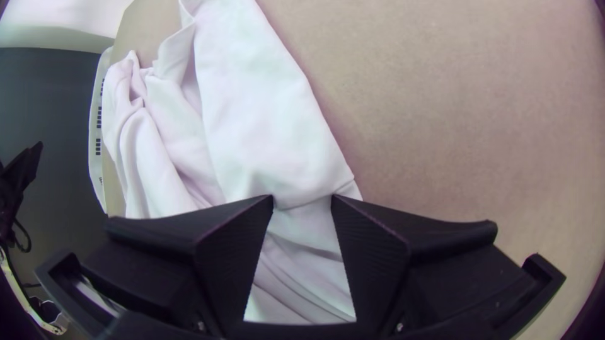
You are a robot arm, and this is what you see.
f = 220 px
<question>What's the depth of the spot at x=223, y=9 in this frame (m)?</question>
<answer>It's 0.148 meters away.</answer>
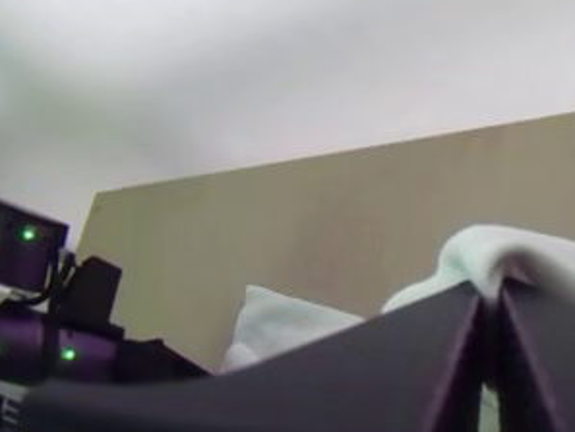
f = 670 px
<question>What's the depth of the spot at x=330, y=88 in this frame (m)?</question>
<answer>It's 0.604 meters away.</answer>
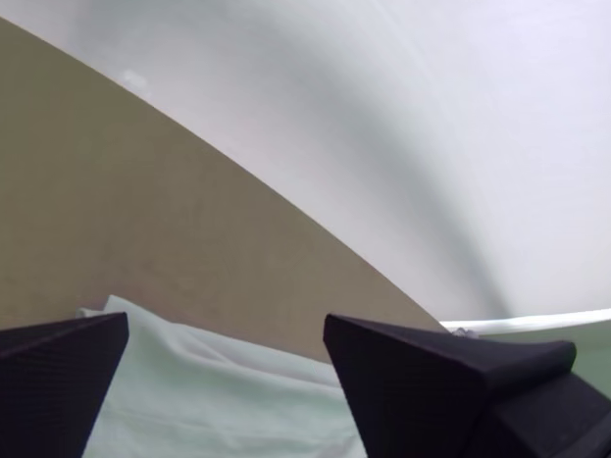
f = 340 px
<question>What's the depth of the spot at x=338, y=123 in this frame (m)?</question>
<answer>It's 0.344 meters away.</answer>
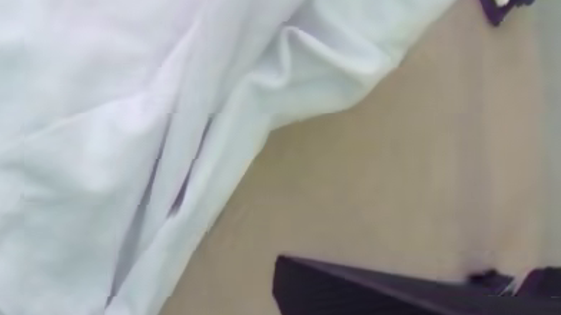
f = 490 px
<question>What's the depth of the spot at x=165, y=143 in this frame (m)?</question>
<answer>It's 0.269 meters away.</answer>
